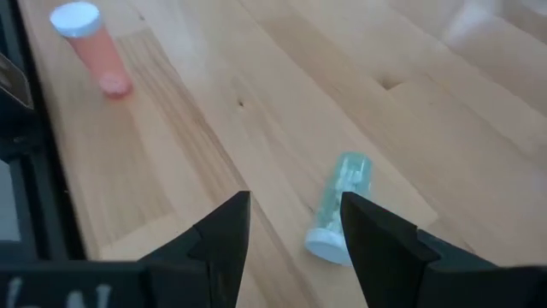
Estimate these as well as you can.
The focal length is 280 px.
Along the image's horizontal, which way should someone push the pink bottle at (74, 18) to move it toward the pale green translucent bottle at (350, 180), left or right? -> right
Suppose the image is cut in two down the middle and only the left piece is saved. Is the pink bottle at (74, 18) in the saved piece? -> yes
